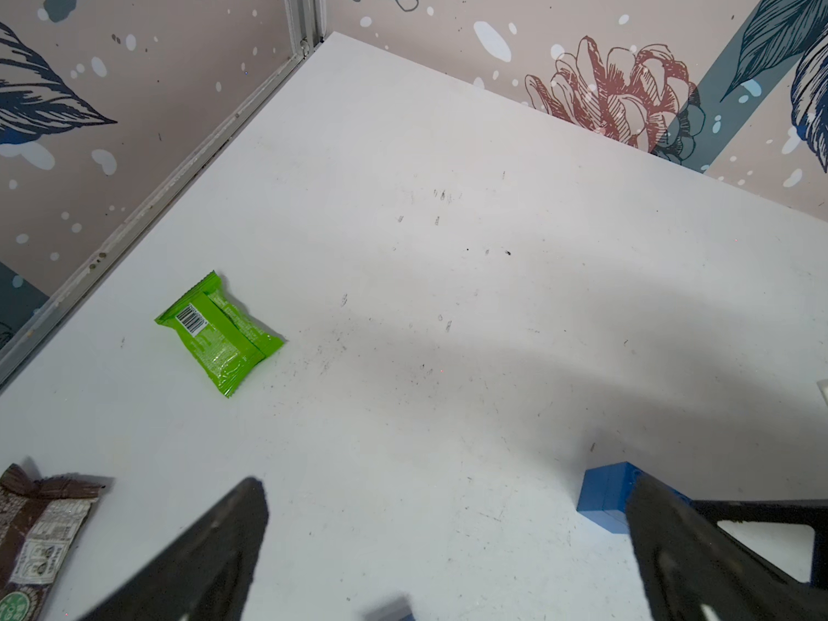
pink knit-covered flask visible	false
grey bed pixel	not visible
